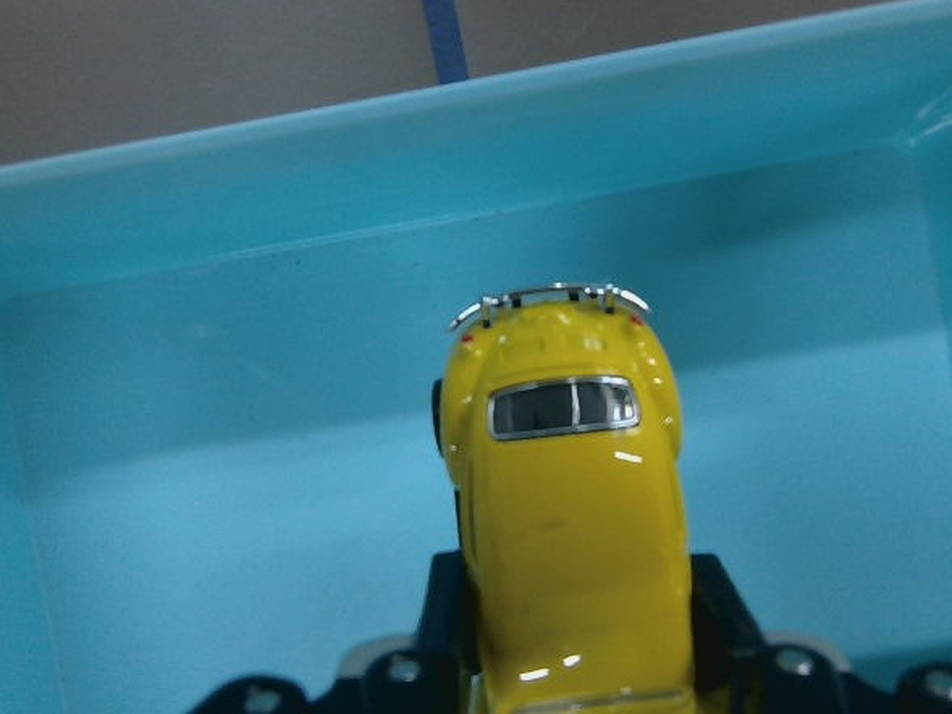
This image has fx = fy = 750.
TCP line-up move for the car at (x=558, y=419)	5 millimetres to the left and 44 millimetres up
